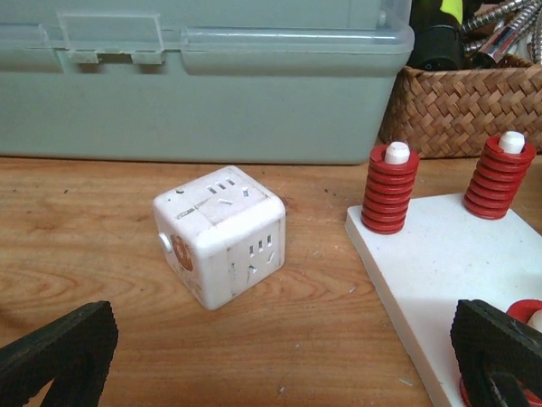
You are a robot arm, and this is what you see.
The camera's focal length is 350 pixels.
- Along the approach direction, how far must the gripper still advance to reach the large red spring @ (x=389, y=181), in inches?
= 4.8
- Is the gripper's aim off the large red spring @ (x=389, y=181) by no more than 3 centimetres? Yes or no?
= No
